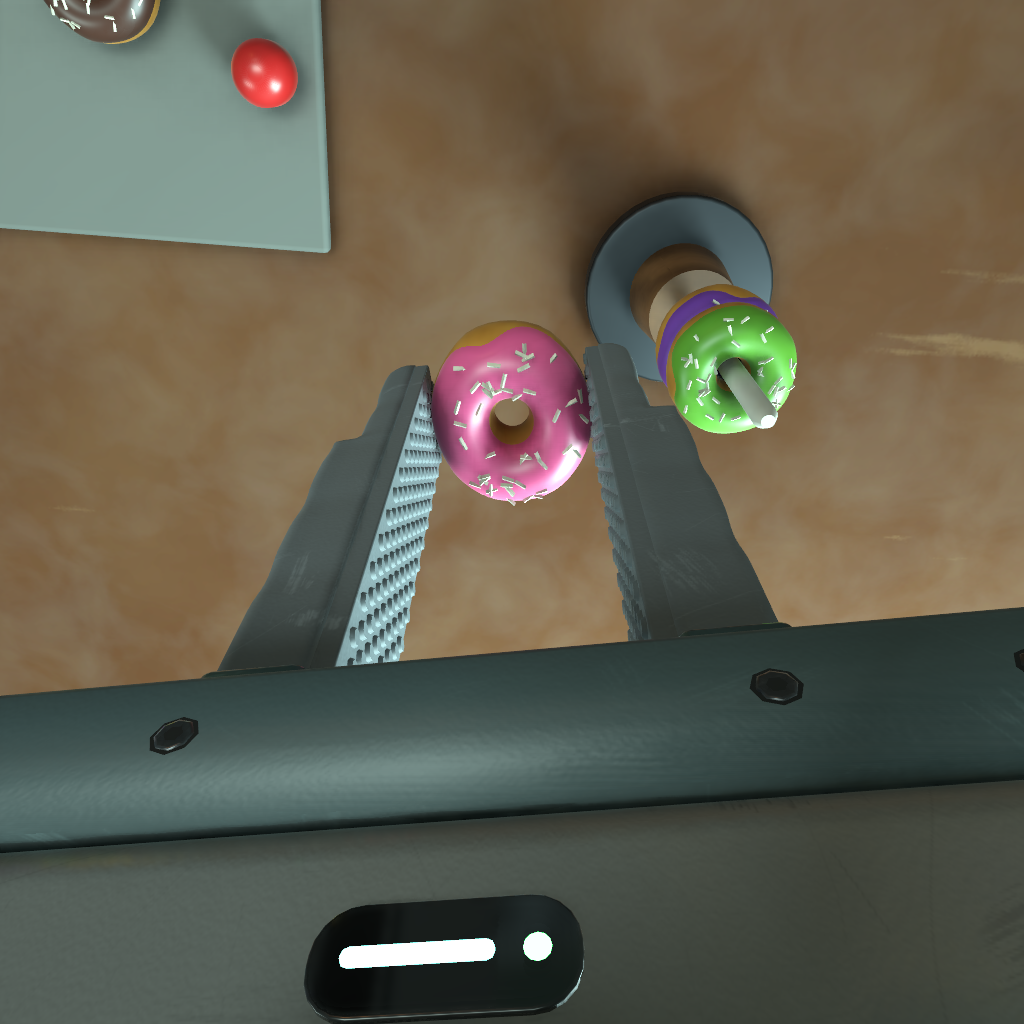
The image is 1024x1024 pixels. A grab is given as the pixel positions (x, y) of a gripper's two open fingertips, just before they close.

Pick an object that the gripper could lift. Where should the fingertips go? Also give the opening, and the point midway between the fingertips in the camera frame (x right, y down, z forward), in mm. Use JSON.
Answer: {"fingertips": [[264, 5], [277, 132]], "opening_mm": 46, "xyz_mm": [-102, -186, 324]}

